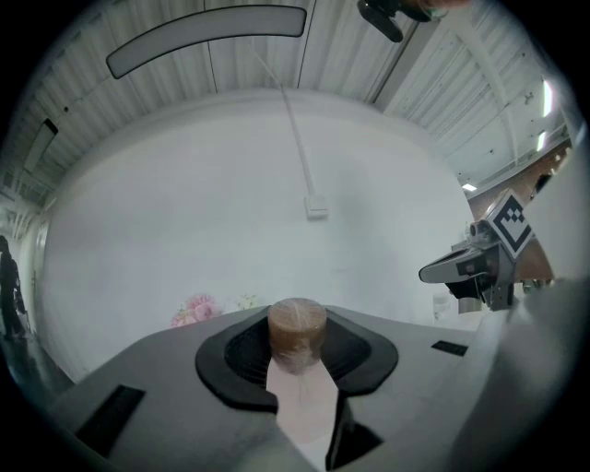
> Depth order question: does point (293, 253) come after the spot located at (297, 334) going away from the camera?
yes
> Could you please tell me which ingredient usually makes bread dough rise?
Yeast
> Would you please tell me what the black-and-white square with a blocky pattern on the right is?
A fiducial marker tag
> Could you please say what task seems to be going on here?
Gripping a small brown cylindrical object
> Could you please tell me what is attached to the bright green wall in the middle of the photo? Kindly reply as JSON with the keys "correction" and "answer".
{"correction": "The wall is white, not bright green.", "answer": "A small white box with a thin white conduit running up from it."}
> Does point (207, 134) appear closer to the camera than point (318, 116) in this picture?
yes
